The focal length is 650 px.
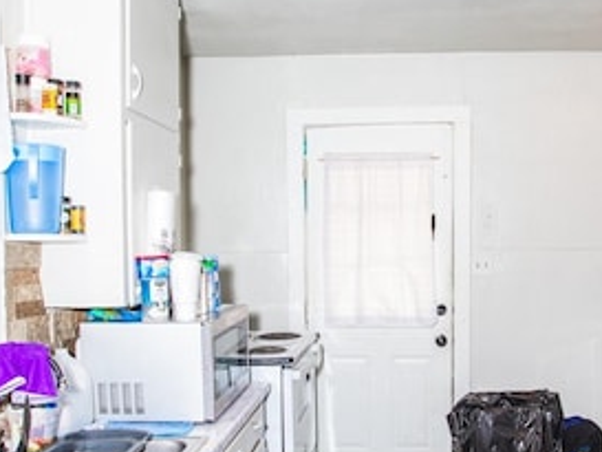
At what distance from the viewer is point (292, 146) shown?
149 inches

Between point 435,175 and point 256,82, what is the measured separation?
1145 mm

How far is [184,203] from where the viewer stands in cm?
388

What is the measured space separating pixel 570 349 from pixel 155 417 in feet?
8.33

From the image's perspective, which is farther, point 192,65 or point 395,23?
point 192,65

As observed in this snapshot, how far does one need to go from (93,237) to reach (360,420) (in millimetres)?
2138

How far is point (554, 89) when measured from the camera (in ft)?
12.0

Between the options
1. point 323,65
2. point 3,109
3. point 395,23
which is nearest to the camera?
point 3,109

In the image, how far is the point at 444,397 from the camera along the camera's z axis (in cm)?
363

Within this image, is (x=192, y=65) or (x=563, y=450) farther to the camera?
(x=192, y=65)

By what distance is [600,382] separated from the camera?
3.55 metres

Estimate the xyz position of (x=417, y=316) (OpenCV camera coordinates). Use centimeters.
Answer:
(68, 52, 368)

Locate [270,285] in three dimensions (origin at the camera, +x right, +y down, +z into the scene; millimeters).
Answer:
(-170, 353, 3802)

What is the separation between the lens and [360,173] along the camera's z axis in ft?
12.3

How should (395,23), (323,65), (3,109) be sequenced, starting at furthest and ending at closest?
(323,65), (395,23), (3,109)

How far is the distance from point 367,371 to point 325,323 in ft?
1.21

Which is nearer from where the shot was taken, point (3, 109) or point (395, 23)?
point (3, 109)

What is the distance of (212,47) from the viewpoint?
3.65m

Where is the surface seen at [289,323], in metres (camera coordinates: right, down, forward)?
(-0.06, 0.57, 3.77)

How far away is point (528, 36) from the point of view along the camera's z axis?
337cm

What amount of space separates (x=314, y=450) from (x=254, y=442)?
3.85 feet

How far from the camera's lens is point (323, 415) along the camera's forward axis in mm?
3697

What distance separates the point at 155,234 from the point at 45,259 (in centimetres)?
35
